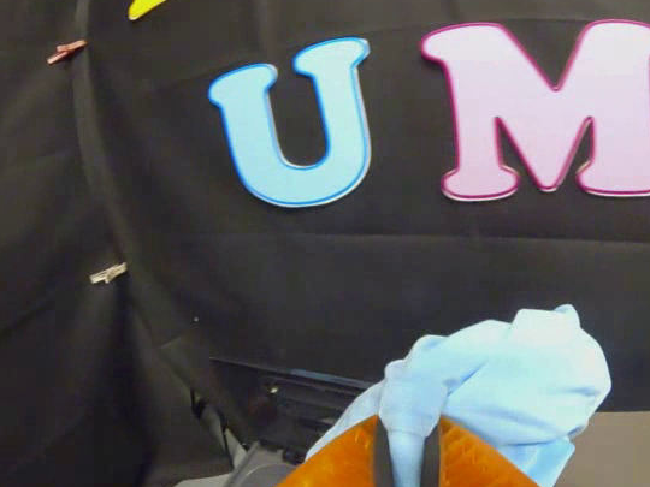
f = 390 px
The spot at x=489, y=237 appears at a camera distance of 0.580 metres.
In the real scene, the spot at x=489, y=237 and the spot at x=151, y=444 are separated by 1.350 metres, point to point.
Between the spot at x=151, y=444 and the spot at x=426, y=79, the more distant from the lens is the spot at x=151, y=444.
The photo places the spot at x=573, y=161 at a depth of 0.469 metres.
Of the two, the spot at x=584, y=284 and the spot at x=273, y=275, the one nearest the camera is the spot at x=584, y=284.
